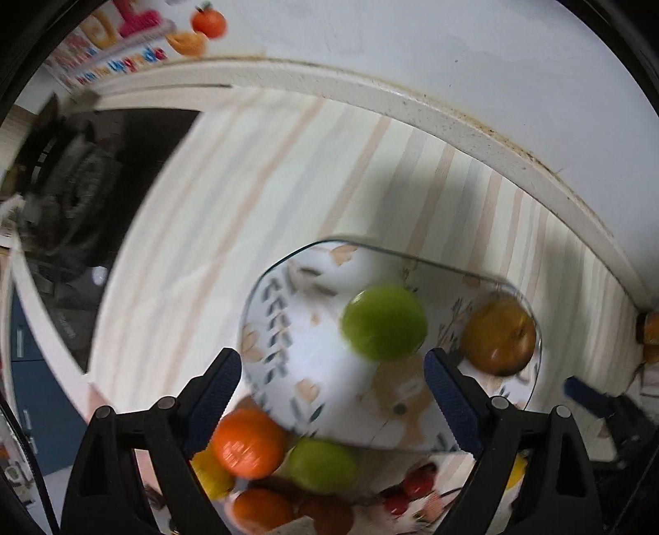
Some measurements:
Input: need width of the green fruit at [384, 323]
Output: 5.9 cm
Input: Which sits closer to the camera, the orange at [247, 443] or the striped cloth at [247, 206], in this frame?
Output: the orange
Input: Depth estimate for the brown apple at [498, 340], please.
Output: 14.8 cm
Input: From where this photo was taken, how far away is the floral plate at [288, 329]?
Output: 20.4 cm
